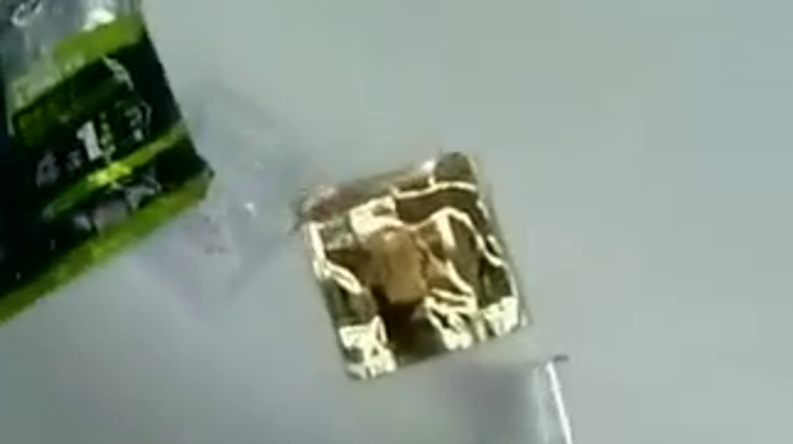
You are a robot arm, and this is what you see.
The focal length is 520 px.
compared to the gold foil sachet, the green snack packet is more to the left in this shot.
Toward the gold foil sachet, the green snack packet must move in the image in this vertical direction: down.
